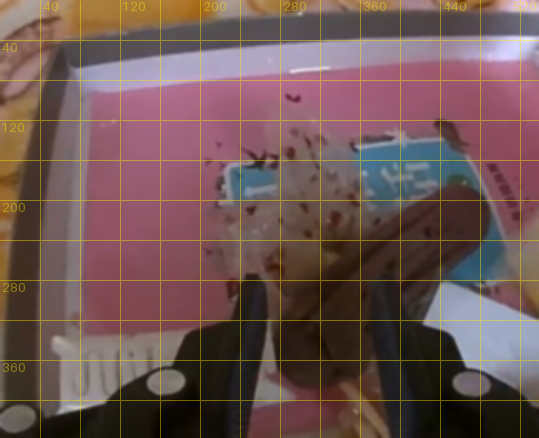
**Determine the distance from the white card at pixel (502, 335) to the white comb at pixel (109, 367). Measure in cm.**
14

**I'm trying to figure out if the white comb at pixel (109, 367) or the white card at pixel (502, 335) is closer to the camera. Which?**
white comb

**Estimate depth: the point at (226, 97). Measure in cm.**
26

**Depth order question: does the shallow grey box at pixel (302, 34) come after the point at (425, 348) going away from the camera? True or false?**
true

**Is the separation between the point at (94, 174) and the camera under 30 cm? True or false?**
true

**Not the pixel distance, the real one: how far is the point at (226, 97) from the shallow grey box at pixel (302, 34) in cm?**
5

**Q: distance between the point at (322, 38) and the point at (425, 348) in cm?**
21

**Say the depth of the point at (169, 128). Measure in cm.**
24

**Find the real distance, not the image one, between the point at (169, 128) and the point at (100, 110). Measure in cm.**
4

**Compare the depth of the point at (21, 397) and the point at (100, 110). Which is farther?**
point at (100, 110)

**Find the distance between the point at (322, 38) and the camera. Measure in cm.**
26

